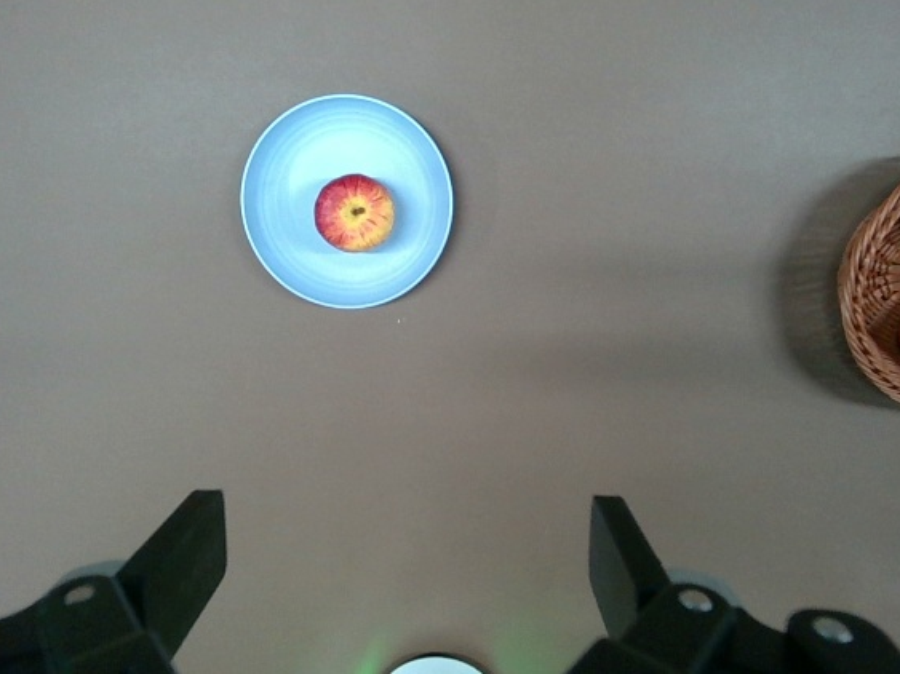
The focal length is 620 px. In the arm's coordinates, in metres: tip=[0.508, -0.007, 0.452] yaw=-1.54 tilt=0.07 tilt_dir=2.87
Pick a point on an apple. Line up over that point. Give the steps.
Apple: at (352, 203)
Going straight down, the gripper lands at: (446, 291)
Gap right in the image ~ -0.079 m
Gap up in the image ~ 0.087 m
Image right, in the arm's axes = (cos(yaw), sin(yaw)) = (cos(-1.54), sin(-1.54)) = (0.031, -1.000)
Image up, in the arm's axes = (-sin(yaw), cos(yaw)) = (1.000, 0.031)
Move = gap right * image right + gap up * image up = -0.079 * (0.031, -1.000) + 0.087 * (1.000, 0.031) = (0.085, 0.082) m
Target = tip + move = (0.508, -0.007) + (0.085, 0.082) = (0.593, 0.075) m
Distance to move = sqrt(0.085**2 + 0.082**2) = 0.118 m
Lined up before the move (within 0.02 m)? 0.118 >= 0.02, so no
